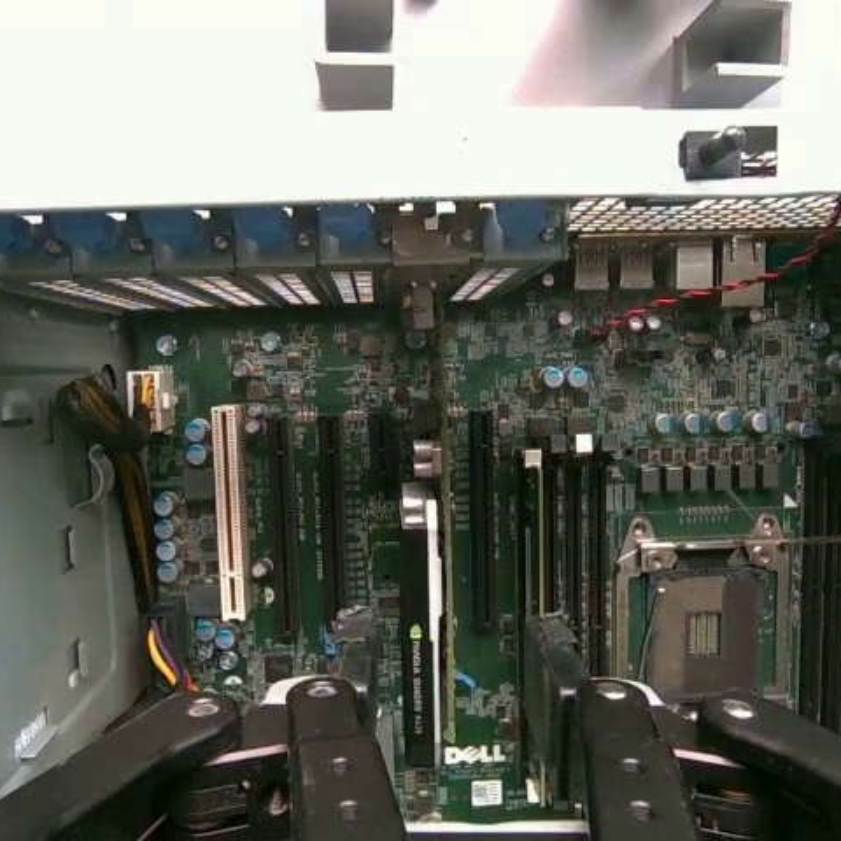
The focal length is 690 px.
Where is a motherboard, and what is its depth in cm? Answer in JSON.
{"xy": [426, 486], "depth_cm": 22.6}
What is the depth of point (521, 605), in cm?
29.1
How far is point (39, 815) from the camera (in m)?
0.07
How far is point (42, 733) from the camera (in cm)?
20.4
